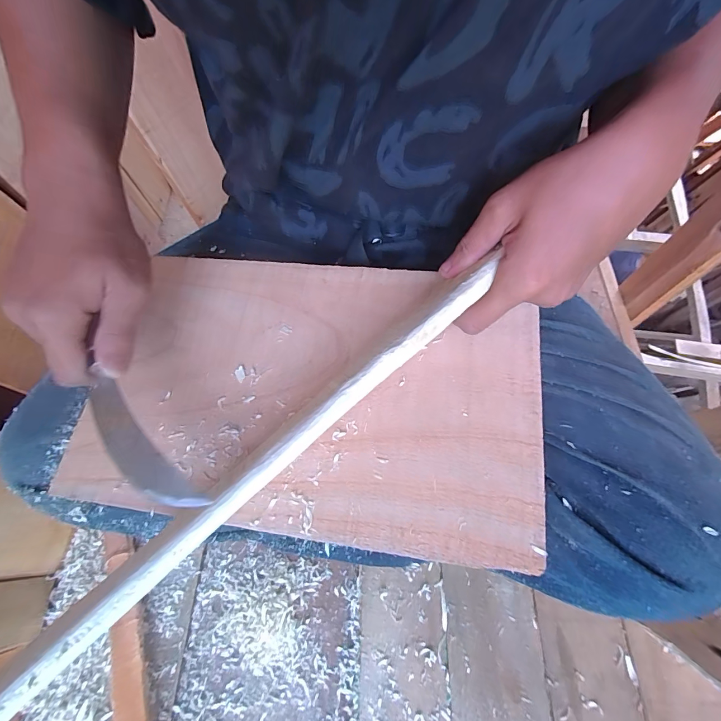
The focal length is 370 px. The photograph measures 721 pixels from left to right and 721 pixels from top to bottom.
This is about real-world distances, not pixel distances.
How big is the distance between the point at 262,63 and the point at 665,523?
340 millimetres

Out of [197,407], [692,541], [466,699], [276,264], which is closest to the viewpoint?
[692,541]

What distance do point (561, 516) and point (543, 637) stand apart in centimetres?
23.8

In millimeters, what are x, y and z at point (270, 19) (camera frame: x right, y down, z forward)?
(-44, -166, 178)

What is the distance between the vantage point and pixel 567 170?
19.7 centimetres

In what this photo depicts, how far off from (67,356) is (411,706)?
422 millimetres

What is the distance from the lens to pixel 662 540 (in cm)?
20.5

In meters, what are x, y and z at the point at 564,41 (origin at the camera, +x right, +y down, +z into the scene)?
(0.097, -0.152, 0.175)

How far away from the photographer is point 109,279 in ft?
0.715

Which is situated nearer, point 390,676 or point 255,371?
point 255,371

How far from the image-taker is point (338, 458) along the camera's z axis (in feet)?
0.793

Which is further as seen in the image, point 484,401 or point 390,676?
point 390,676

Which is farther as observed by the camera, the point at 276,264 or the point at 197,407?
the point at 276,264

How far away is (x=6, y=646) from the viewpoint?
349 mm

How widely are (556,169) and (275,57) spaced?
16.3 centimetres

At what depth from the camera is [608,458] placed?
23.0 centimetres

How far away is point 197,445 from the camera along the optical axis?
255 millimetres

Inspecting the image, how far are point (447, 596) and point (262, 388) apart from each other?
1.007ft

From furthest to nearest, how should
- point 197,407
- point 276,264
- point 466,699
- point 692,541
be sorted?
point 466,699, point 276,264, point 197,407, point 692,541

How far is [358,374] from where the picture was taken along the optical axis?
0.220 meters

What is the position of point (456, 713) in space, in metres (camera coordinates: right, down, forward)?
(0.091, 0.334, 0.347)

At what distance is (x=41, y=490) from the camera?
0.286m
